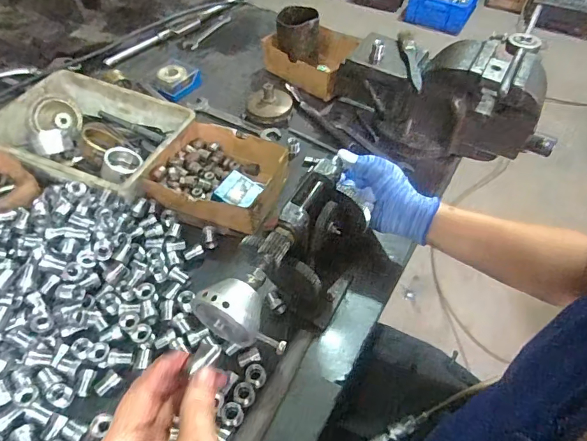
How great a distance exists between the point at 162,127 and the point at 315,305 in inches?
14.65

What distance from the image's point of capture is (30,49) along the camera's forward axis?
877 millimetres

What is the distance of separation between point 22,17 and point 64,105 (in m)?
0.354

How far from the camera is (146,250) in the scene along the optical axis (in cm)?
55.0

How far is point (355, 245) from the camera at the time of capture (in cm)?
55.3

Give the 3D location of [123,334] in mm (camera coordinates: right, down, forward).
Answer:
(-181, 122, 472)

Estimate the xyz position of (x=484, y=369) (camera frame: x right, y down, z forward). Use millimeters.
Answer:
(493, 384, 1089)

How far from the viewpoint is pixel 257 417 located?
420mm

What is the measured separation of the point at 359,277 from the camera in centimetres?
53.8

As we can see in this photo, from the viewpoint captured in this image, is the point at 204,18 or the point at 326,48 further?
the point at 204,18

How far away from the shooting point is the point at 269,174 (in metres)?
0.647

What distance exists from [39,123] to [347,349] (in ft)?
1.847

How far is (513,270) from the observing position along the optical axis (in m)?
0.465

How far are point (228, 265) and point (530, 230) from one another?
0.355 meters

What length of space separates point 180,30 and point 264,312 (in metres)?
0.678

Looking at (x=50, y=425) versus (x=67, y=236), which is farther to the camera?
(x=67, y=236)

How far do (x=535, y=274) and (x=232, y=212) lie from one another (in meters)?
0.358

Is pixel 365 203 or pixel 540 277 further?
pixel 365 203

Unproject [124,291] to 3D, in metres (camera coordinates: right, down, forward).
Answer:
(-0.191, 0.081, 0.500)

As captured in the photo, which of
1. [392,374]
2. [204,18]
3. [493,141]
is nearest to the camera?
[392,374]

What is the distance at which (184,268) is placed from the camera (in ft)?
1.756

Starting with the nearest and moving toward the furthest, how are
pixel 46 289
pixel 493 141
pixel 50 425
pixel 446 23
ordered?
pixel 50 425, pixel 46 289, pixel 493 141, pixel 446 23

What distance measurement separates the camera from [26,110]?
64.8cm
